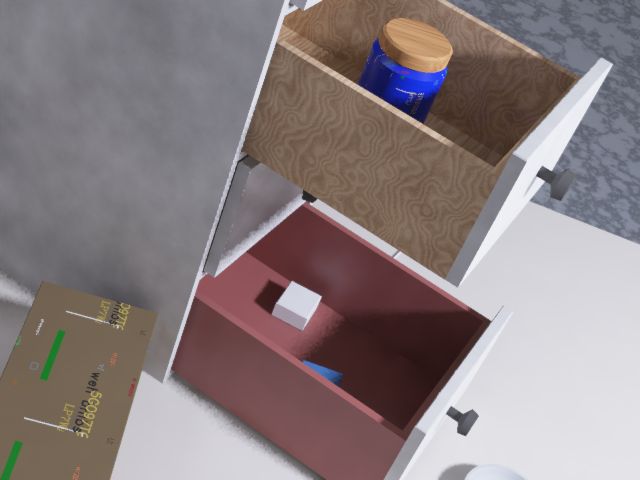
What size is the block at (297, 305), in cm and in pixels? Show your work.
Physical size ≈ 3.9 cm
Endpoints: (280, 297), (312, 313)
Size in the image = √((312 - 280)² + (313 - 297)²) = 36 px
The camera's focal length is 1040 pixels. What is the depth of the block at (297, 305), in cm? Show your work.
Distance from the camera = focal length × physical size / size in the image = 1040 × 3.9 / 36 = 112.7 cm
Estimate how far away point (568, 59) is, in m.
3.94
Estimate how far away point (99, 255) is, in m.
0.99
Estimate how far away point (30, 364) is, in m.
0.89
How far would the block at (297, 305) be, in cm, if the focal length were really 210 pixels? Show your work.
Distance from the camera = focal length × physical size / size in the image = 210 × 3.9 / 36 = 22.8 cm
